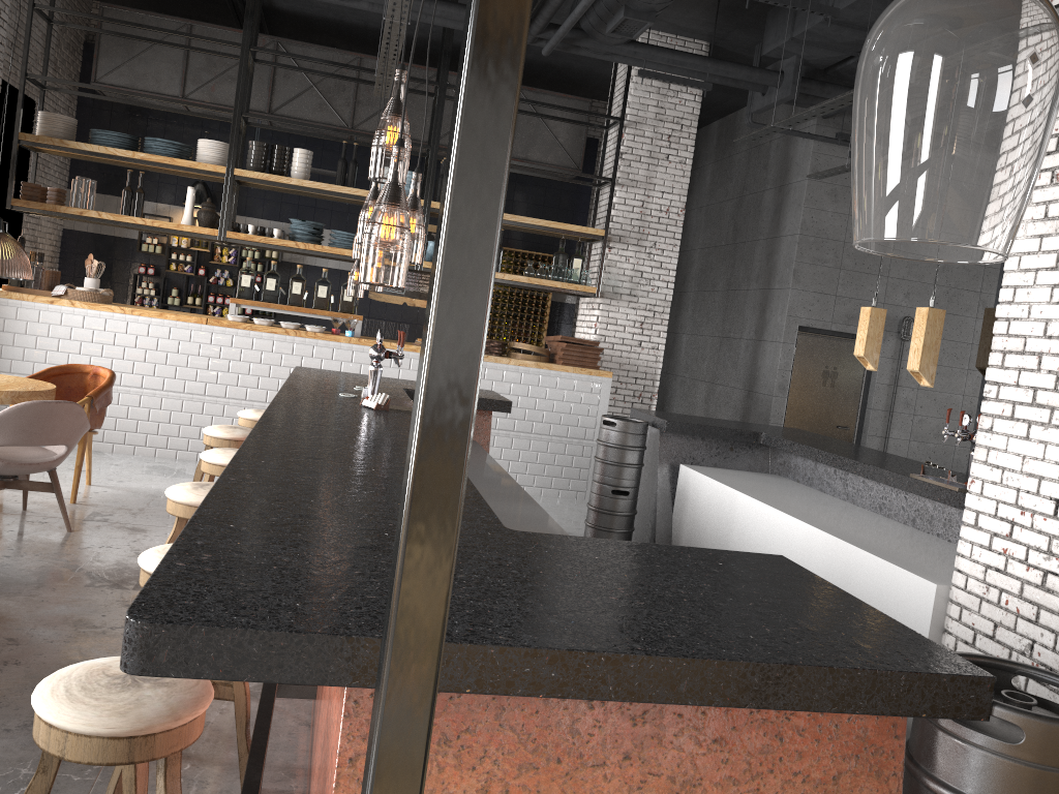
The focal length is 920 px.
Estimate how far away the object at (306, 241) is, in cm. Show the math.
Edge pixels: (294, 240), (322, 241)
True size: about 28.1 cm
Size in pixels = sqrt((322 - 294)^2 + (241 - 240)^2) = 28 px
Distance from the camera = focal length * true size / size in pixels = 920 * 28.1 / 28 = 923.3 cm
